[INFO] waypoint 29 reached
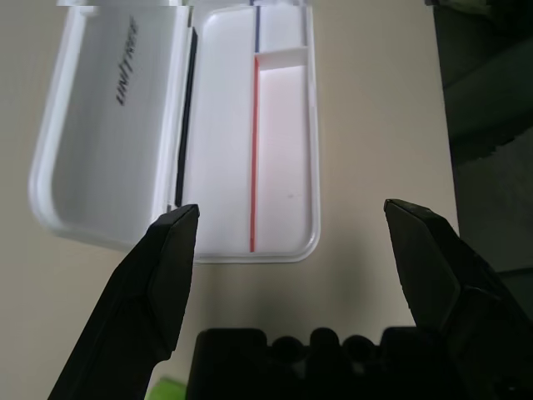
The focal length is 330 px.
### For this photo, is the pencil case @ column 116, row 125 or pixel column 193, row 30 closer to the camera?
The pencil case @ column 116, row 125 is nearer the lens.

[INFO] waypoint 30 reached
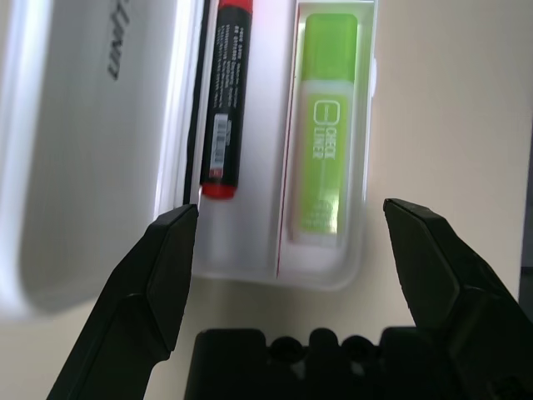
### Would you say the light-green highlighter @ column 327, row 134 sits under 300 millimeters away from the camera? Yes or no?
Yes.

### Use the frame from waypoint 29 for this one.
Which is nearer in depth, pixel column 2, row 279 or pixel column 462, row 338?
Pixel column 462, row 338.

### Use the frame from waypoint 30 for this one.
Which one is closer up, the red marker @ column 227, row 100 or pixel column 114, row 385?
pixel column 114, row 385

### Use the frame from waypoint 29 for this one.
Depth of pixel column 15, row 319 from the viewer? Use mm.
Somewhere near 199 millimeters.

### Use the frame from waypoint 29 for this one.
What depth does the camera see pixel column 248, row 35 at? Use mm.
Pixel column 248, row 35 sits about 242 millimeters away.

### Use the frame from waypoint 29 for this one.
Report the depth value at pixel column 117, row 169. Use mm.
Maybe 159 millimeters.

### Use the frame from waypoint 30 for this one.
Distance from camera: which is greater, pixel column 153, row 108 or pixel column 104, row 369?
Pixel column 153, row 108 is further away.

